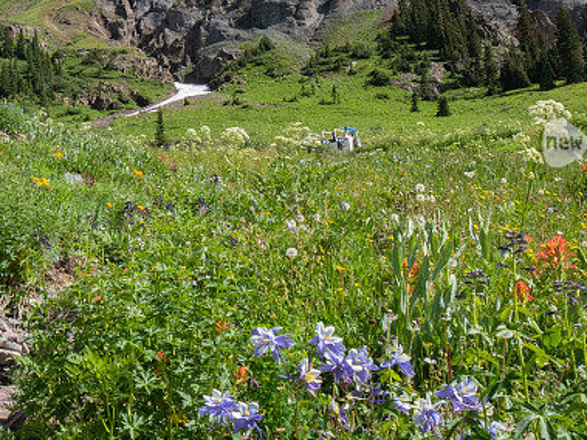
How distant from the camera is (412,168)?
10977 millimetres

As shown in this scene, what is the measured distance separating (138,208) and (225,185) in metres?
2.26

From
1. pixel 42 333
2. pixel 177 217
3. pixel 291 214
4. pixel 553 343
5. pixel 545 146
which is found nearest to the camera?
pixel 553 343

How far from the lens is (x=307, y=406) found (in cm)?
241

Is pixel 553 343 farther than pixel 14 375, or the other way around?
pixel 14 375

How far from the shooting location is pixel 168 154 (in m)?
13.1

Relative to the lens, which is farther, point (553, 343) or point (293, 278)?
point (293, 278)

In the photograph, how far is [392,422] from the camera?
8.26 feet

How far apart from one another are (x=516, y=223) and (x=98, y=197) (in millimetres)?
5036

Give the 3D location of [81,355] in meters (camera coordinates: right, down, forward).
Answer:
(-1.05, 0.65, 2.85)

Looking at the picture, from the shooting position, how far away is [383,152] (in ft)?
52.1

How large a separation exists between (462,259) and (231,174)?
618 cm

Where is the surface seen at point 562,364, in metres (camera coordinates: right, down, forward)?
(1.10, 0.58, 2.51)

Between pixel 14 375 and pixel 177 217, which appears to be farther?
pixel 177 217

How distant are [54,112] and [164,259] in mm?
74652

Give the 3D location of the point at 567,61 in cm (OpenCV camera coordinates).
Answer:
(2932, -1723, 6079)

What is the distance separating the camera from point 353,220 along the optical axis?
6470mm

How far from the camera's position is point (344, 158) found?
1383 centimetres

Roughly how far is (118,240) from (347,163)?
24.1ft

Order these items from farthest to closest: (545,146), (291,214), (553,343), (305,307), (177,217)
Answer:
(545,146) > (291,214) > (177,217) > (305,307) > (553,343)

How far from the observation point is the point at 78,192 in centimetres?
736

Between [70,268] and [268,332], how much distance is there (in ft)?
14.6

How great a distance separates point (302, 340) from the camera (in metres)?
3.03
